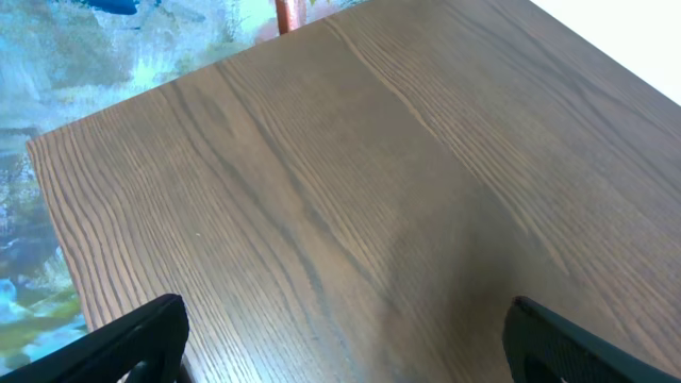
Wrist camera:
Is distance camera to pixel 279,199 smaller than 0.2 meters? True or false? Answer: false
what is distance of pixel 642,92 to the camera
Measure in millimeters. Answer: 515 millimeters
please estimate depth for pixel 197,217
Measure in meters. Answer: 0.405 meters
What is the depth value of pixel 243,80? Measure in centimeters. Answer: 50.7 centimeters
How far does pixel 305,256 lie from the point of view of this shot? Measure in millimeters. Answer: 386 millimeters
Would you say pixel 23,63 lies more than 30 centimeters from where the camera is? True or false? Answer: true
